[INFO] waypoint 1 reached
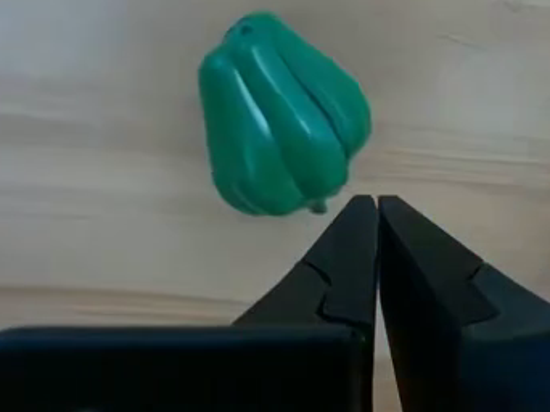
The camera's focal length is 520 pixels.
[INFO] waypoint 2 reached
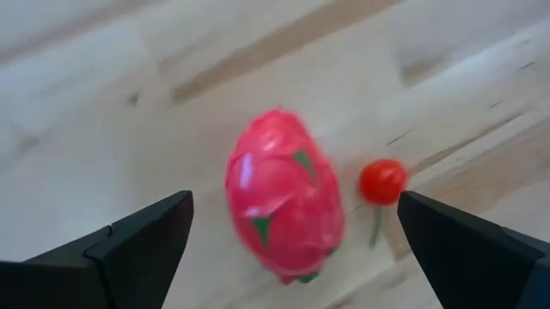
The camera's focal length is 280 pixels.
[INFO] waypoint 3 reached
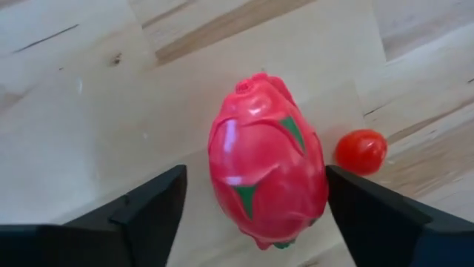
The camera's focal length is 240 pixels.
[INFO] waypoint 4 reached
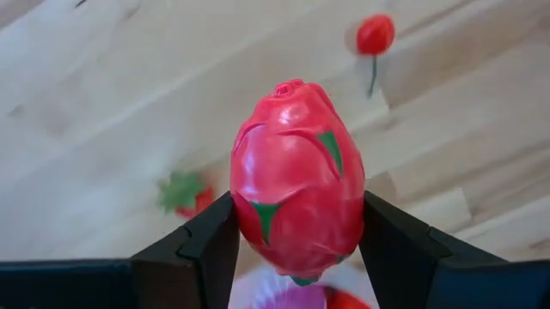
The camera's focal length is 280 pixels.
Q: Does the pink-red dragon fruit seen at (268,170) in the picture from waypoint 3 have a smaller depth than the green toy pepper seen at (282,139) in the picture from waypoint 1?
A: Yes.
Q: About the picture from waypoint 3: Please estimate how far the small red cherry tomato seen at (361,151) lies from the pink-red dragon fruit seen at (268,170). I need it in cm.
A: 6.1
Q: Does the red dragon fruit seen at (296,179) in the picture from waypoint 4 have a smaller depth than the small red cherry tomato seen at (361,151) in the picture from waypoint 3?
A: Yes.
